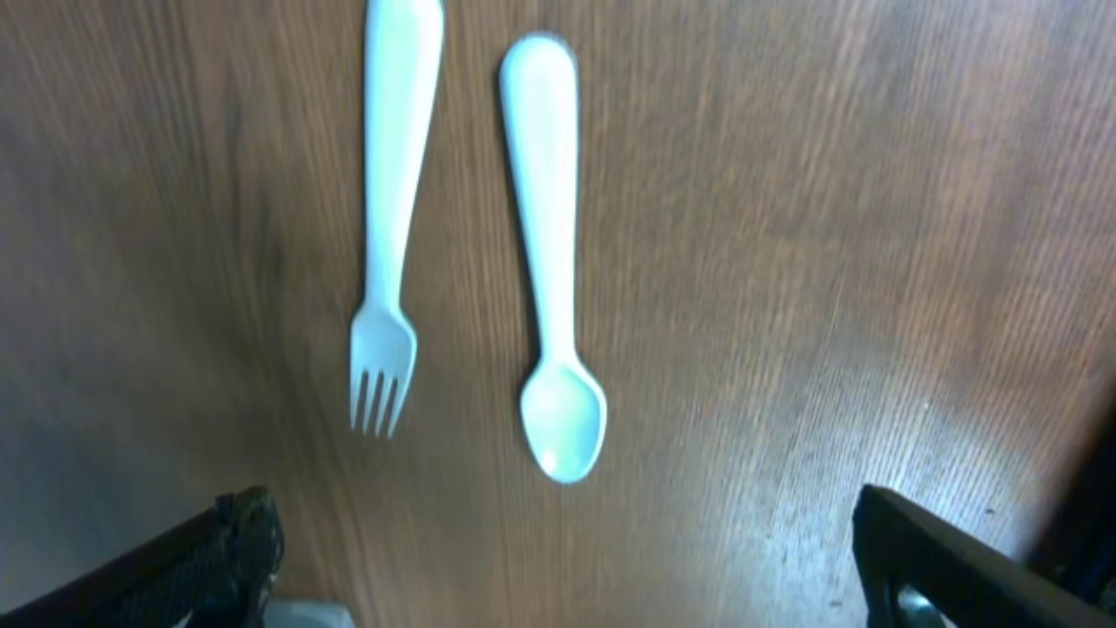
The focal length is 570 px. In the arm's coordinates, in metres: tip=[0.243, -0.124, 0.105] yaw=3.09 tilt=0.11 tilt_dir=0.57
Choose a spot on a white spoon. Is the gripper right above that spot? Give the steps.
White spoon: at (564, 407)
Going straight down, the gripper lands at: (586, 255)
Offset right in the picture ≈ -0.006 m
Offset up in the picture ≈ -0.059 m
Picture right, in the arm's axes = (cos(yaw), sin(yaw)) = (cos(3.09), sin(3.09)) = (-0.999, 0.052)
Picture up, in the arm's axes = (-sin(yaw), cos(yaw)) = (-0.052, -0.999)
Move = offset right × picture right + offset up × picture up = -0.006 × (-0.999, 0.052) + (-0.059) × (-0.052, -0.999) = (0.009, 0.059) m
Goal = tip + move = (0.243, -0.124) + (0.009, 0.059) = (0.252, -0.065) m
Distance to move = √(0.009² + 0.059²) = 0.060 m
Lined up (within 0.02 m)? 0.060 ≥ 0.02, so no
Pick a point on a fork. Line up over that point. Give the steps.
Fork: at (393, 147)
Going straight down, the gripper lands at: (586, 255)
Offset right in the picture ≈ -0.059 m
Offset up in the picture ≈ 0.038 m
Picture right, in the arm's axes = (cos(yaw), sin(yaw)) = (cos(3.09), sin(3.09)) = (-0.999, 0.052)
Picture up, in the arm's axes = (-sin(yaw), cos(yaw)) = (-0.052, -0.999)
Move = offset right × picture right + offset up × picture up = -0.059 × (-0.999, 0.052) + 0.038 × (-0.052, -0.999) = (0.057, -0.041) m
Goal = tip + move = (0.243, -0.124) + (0.057, -0.041) = (0.300, -0.165) m
Distance to move = √(0.057² + (-0.041)²) = 0.070 m
Already lined up (within 0.02 m)? 0.070 ≥ 0.02, so no
